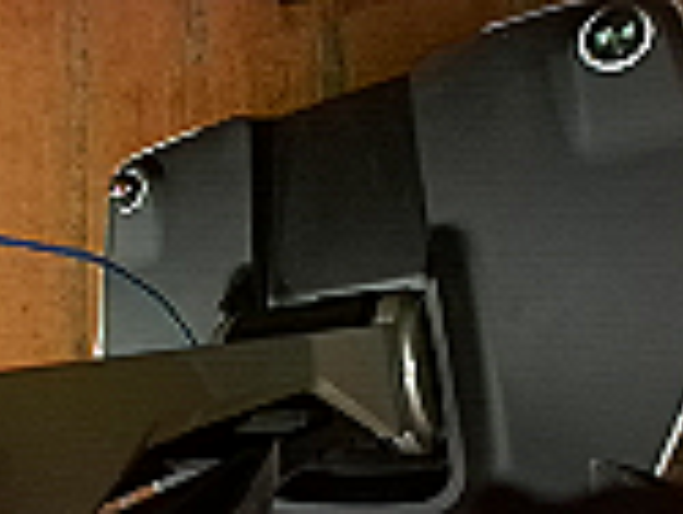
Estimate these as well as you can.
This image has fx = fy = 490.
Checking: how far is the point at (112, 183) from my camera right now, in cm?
61.8 cm
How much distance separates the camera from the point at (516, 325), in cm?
38.2 cm
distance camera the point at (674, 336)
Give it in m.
0.340 m
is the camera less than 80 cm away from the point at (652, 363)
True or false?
true
